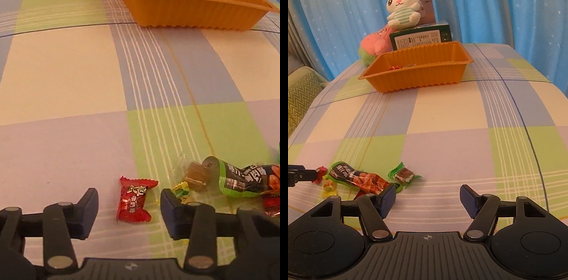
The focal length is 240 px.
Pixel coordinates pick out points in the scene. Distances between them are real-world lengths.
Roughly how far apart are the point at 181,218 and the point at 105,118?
0.158 meters

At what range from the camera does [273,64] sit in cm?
33.9

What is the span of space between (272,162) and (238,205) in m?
0.070

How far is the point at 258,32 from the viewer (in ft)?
1.288

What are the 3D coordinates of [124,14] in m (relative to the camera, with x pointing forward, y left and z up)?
(0.357, 0.025, 0.205)

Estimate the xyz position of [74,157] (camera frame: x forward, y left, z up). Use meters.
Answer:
(0.210, 0.059, -0.016)

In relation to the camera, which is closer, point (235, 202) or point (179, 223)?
point (179, 223)

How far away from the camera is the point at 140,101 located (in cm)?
25.6

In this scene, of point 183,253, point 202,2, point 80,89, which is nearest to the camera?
point 183,253

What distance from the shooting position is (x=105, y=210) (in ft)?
0.615

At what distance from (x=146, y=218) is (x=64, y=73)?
190mm

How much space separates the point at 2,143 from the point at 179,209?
0.185m

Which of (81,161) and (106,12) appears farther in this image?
(106,12)

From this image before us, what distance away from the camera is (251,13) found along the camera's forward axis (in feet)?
1.071

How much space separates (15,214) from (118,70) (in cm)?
22.7

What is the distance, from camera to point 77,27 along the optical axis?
0.324 metres

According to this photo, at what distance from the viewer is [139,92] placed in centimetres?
26.3

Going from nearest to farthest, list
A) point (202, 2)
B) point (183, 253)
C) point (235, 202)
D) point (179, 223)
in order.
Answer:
point (179, 223), point (183, 253), point (235, 202), point (202, 2)

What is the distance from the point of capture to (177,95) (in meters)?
0.268

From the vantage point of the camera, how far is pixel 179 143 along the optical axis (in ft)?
0.762

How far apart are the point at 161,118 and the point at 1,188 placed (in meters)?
0.170

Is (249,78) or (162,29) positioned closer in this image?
(249,78)

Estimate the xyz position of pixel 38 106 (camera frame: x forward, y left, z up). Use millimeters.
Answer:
(237, 108, 35)
